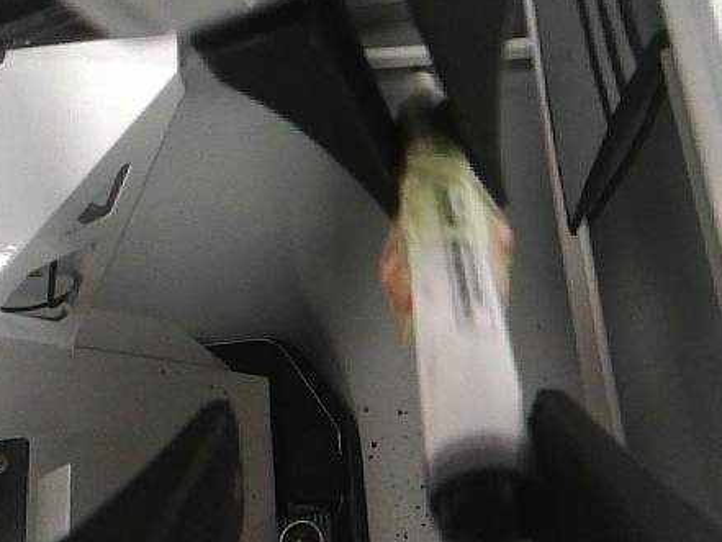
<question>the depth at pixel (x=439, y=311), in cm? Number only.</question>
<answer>12.2</answer>
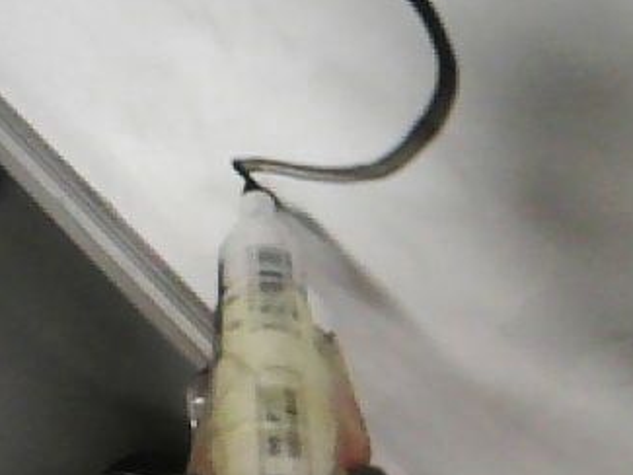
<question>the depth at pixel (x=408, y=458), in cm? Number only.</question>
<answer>18.4</answer>
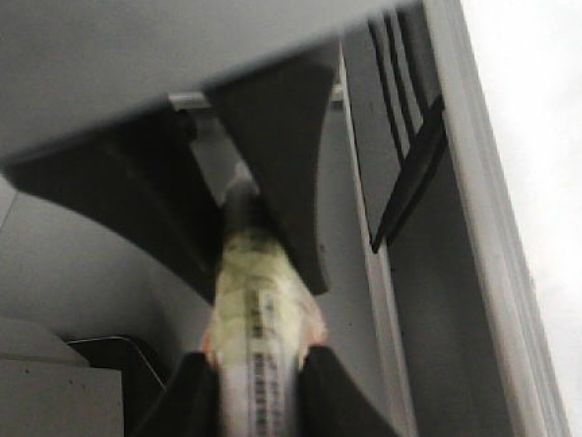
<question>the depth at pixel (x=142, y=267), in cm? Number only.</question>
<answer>118.4</answer>
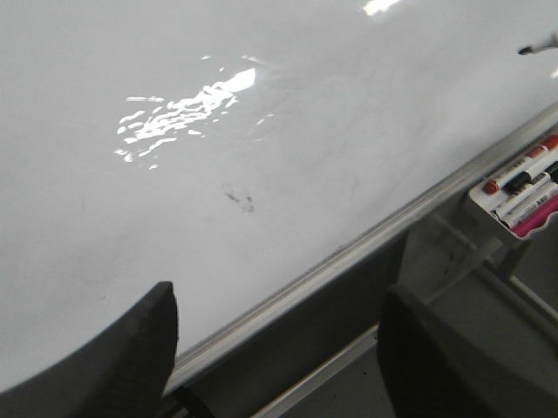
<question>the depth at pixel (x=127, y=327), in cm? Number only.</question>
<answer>8.7</answer>
